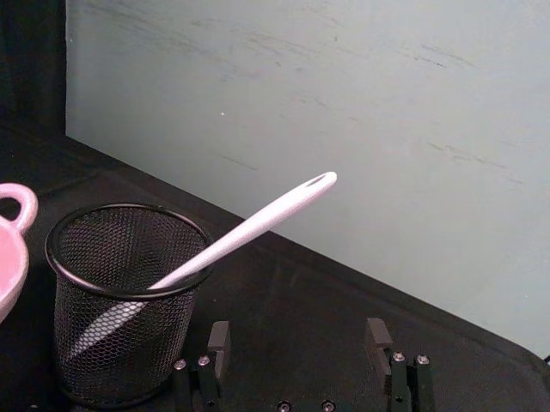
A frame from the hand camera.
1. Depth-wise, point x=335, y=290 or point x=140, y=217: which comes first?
point x=140, y=217
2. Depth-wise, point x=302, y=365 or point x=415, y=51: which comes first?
point x=302, y=365
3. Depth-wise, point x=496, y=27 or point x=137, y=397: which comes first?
point x=137, y=397
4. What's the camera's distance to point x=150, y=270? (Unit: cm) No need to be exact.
24
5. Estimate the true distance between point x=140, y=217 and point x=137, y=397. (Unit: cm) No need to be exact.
12
